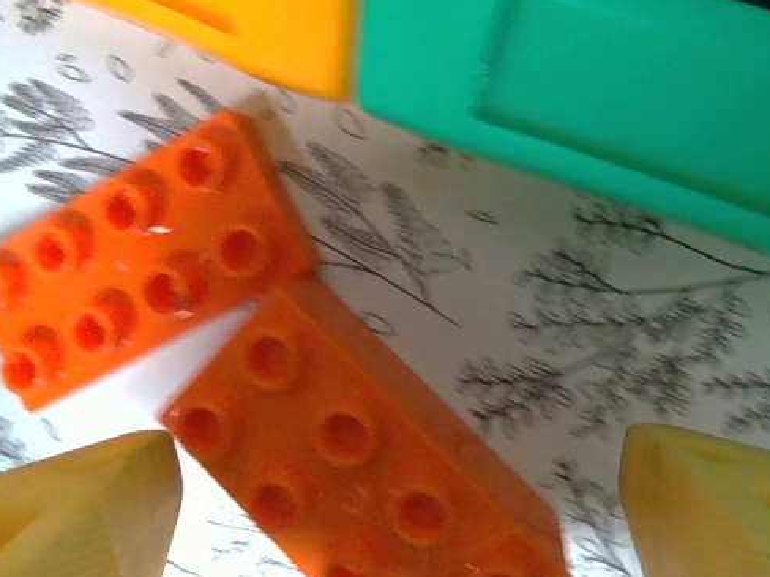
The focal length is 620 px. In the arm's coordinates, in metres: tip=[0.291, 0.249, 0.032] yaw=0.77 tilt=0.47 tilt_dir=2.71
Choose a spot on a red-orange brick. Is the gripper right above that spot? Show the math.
Red-orange brick: at (120, 271)
Going straight down, the gripper lands at: (401, 455)
Error right in the image: about -0.051 m
Error up in the image: about 0.027 m
Image right, in the arm's axes = (cos(yaw), sin(yaw)) = (cos(0.77), sin(0.77)) = (0.718, 0.696)
Image up, in the arm's axes = (-sin(yaw), cos(yaw)) = (-0.696, 0.718)
Move = error right * image right + error up * image up = -0.051 * (0.718, 0.696) + 0.027 * (-0.696, 0.718) = (-0.055, -0.016) m
Goal = tip + move = (0.291, 0.249) + (-0.055, -0.016) = (0.236, 0.233) m
Distance to move = sqrt((-0.055)^2 + (-0.016)^2) = 0.057 m
Lined up (within 0.02 m)? 0.057 >= 0.02, so no
